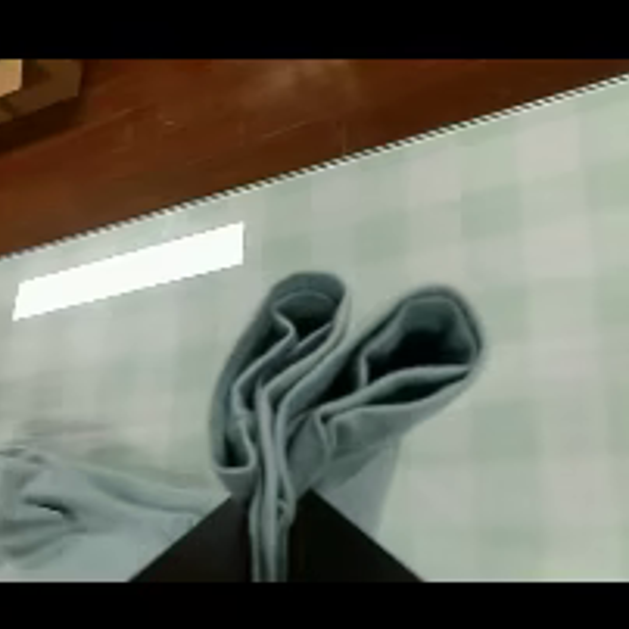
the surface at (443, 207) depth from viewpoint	52 centimeters
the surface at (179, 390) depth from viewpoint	56 centimeters
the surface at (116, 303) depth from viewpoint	62 centimeters
